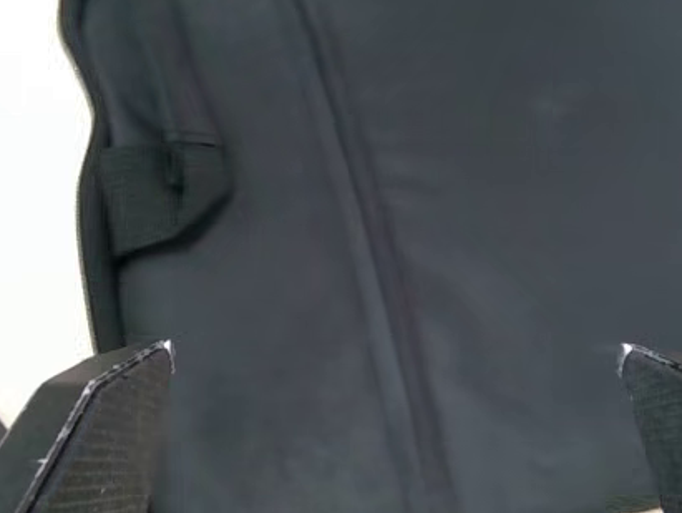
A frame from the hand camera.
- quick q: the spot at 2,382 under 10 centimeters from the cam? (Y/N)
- N
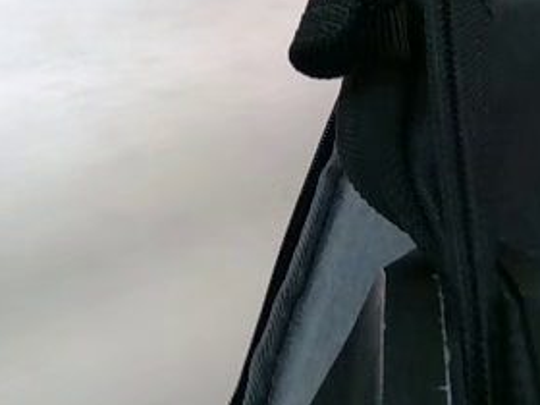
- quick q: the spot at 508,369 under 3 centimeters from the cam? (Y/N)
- N
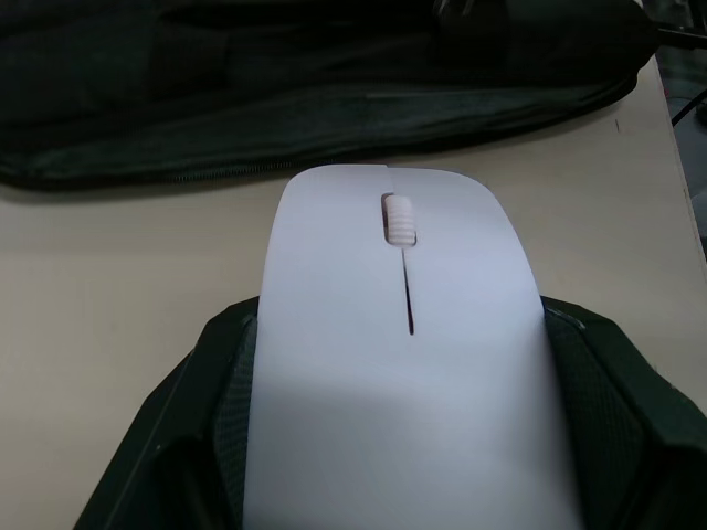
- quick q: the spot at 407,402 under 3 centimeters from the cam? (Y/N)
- N
